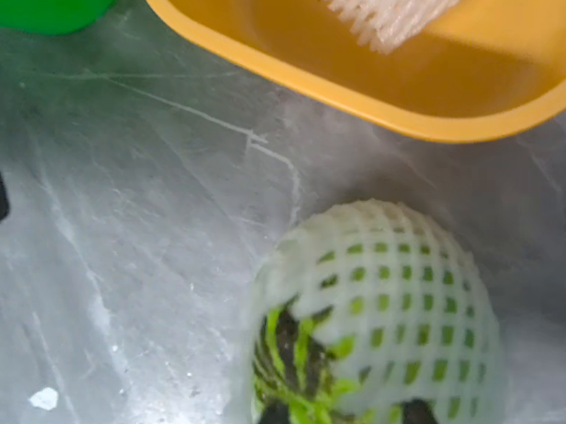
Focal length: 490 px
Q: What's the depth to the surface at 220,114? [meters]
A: 0.218
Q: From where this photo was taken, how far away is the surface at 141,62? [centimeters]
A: 23.1
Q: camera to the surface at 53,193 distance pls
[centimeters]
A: 24.0
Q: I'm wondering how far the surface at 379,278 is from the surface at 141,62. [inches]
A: 6.2
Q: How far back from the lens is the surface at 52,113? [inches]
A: 9.6
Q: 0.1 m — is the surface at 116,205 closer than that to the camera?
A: no
